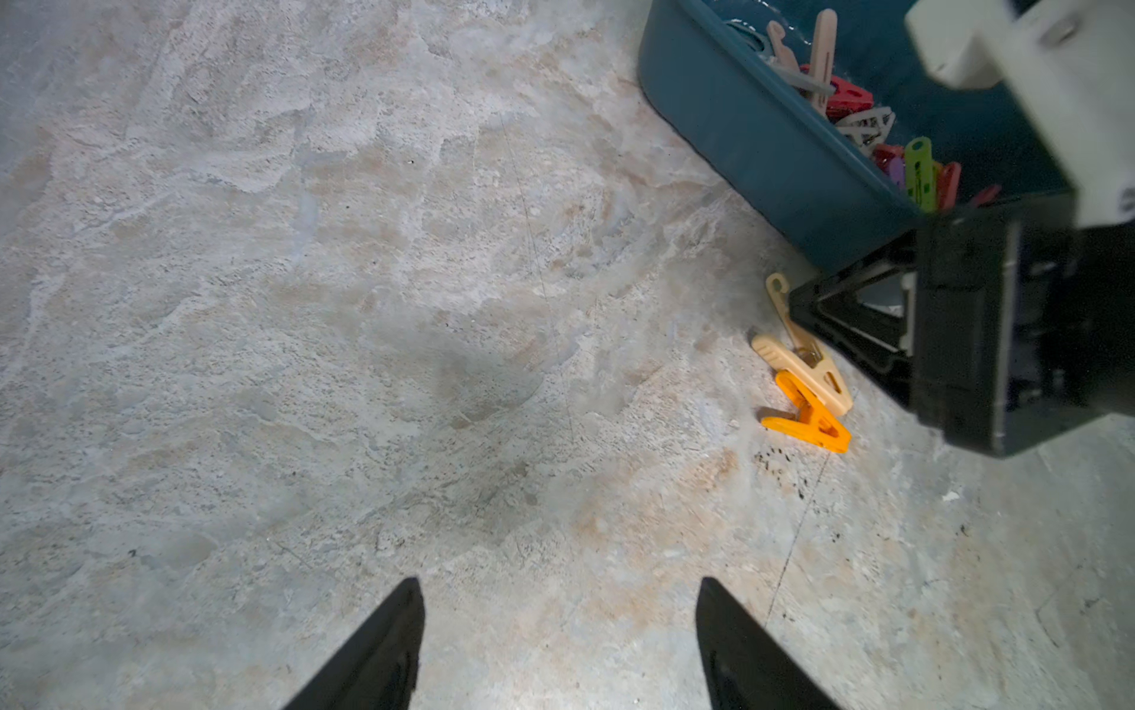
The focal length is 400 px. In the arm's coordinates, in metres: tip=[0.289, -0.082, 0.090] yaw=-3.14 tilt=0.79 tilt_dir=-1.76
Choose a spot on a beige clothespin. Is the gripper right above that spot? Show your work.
Beige clothespin: at (817, 373)
Going straight down, the gripper lands at: (525, 544)
Offset right in the picture ≈ 0.148 m
Offset up in the picture ≈ 0.075 m
Picture right, in the arm's axes = (cos(yaw), sin(yaw)) = (cos(-3.14), sin(-3.14)) = (-1.000, -0.002)
Picture up, in the arm's axes = (-sin(yaw), cos(yaw)) = (0.002, -1.000)
Move = offset right * picture right + offset up * picture up = 0.148 * (-1.000, -0.002) + 0.075 * (0.002, -1.000) = (-0.148, -0.075) m
Goal = tip + move = (0.289, -0.082) + (-0.148, -0.075) = (0.141, -0.157) m
Length of the move = sqrt((-0.148)^2 + (-0.075)^2) = 0.166 m
Lined up (within 0.02 m)? 0.166 >= 0.02, so no
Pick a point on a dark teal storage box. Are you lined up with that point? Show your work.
Dark teal storage box: at (742, 116)
Going straight down, the gripper lands at: (525, 544)
Offset right in the picture ≈ 0.101 m
Offset up in the picture ≈ 0.192 m
Picture right, in the arm's axes = (cos(yaw), sin(yaw)) = (cos(-3.14), sin(-3.14)) = (-1.000, -0.002)
Picture up, in the arm's axes = (-sin(yaw), cos(yaw)) = (0.002, -1.000)
Move = offset right * picture right + offset up * picture up = 0.101 * (-1.000, -0.002) + 0.192 * (0.002, -1.000) = (-0.101, -0.192) m
Goal = tip + move = (0.289, -0.082) + (-0.101, -0.192) = (0.188, -0.274) m
Length of the move = sqrt((-0.101)^2 + (-0.192)^2) = 0.217 m
Lined up (within 0.02 m)? 0.217 >= 0.02, so no
